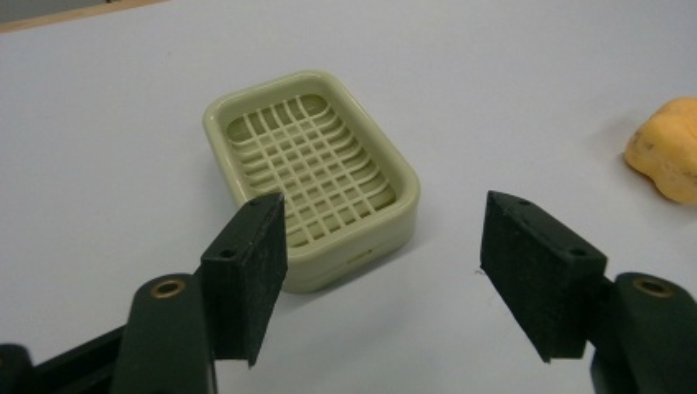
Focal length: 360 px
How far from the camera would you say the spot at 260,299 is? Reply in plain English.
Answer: The distance between the lens and the spot at 260,299 is 8.0 centimetres.
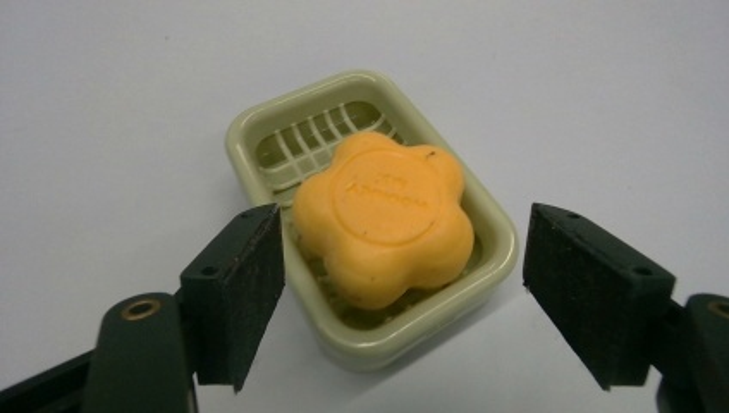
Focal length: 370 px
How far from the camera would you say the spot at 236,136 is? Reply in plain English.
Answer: The distance between the lens and the spot at 236,136 is 16.5 centimetres.
